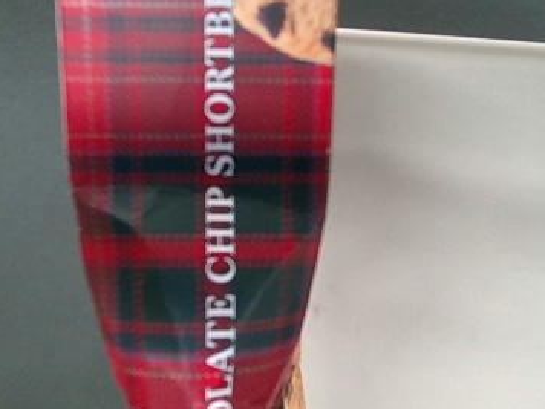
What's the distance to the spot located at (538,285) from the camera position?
28.6cm
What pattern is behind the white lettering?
It has a red and dark green tartan pattern.
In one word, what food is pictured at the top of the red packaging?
Cookie
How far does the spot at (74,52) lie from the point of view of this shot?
7.9cm
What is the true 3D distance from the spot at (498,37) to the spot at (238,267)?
23.6cm
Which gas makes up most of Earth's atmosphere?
Nitrogen
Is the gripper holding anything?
No gripper is clearly visible
